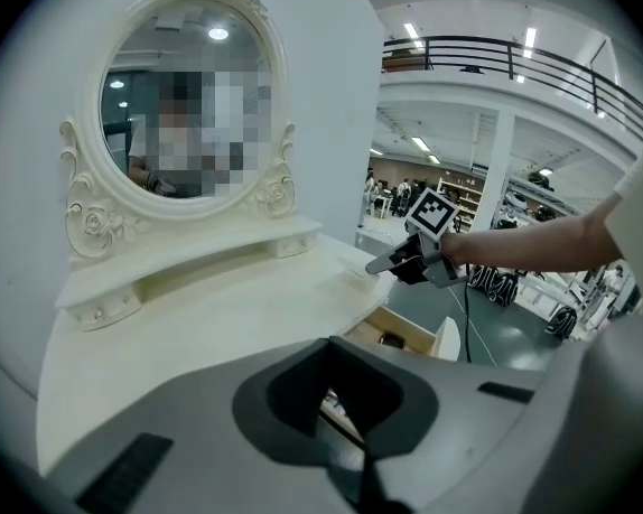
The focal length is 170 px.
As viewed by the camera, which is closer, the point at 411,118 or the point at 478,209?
the point at 478,209

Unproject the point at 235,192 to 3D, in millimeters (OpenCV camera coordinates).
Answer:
(-244, -184, 436)

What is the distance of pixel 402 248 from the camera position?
0.912ft

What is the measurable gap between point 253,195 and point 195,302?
1.135 ft

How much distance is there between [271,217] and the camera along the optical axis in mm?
569

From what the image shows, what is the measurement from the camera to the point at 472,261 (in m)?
0.242

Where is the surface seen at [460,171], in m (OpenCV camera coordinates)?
(4.232, -2.587, 3.927)

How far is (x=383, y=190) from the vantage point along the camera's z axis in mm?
5008

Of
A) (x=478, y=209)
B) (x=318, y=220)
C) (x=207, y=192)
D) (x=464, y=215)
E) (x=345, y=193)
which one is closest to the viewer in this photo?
(x=207, y=192)

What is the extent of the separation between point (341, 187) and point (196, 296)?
0.753m

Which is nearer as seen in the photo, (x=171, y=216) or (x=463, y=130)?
(x=171, y=216)

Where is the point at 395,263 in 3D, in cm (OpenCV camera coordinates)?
(13.4, 1.2, 28.9)

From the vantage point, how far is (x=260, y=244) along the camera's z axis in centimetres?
55.5

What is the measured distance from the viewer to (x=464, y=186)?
406.2 cm

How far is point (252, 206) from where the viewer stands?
0.503 metres

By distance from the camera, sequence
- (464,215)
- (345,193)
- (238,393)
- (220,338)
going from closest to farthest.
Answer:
(238,393), (220,338), (345,193), (464,215)

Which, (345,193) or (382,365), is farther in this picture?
(345,193)

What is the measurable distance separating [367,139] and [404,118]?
3447 mm

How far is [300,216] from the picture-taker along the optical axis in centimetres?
64.7

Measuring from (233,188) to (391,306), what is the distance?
1566 millimetres

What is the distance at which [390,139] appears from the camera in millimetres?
3867

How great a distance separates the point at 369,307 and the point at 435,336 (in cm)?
21.3

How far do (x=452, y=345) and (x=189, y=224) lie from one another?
2.385 ft
